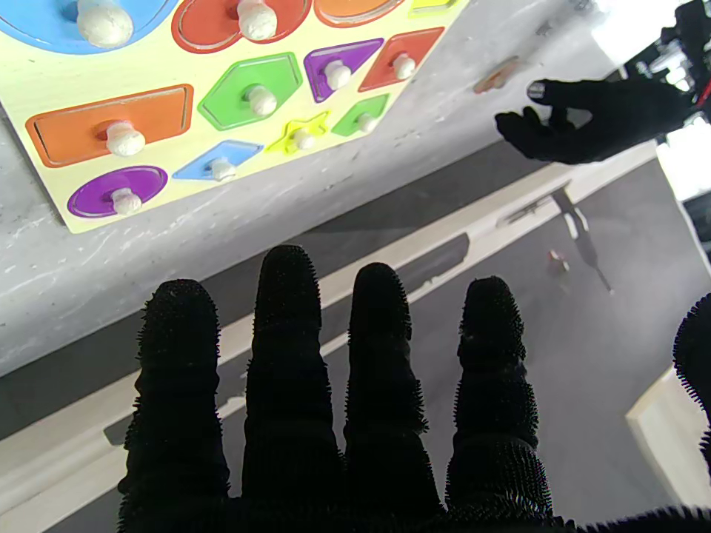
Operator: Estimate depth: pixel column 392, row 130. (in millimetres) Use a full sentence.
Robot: The distance between the lens and pixel column 392, row 130 is 388 mm.
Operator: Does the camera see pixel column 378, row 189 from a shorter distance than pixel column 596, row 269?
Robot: yes
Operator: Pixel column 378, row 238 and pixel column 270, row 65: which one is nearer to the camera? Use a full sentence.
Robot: For pixel column 378, row 238 versus pixel column 270, row 65, closer to the camera is pixel column 270, row 65.
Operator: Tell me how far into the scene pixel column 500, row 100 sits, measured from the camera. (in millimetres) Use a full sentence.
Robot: Judging by eye, pixel column 500, row 100 is 500 mm from the camera.
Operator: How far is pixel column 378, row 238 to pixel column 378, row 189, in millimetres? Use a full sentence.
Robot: The vector from pixel column 378, row 238 to pixel column 378, row 189 has a length of 82 mm.
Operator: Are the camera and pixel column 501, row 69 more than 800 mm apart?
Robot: no
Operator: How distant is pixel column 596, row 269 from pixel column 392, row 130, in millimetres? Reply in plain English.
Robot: Straight-line distance, pixel column 392, row 130 to pixel column 596, row 269: 655 mm.
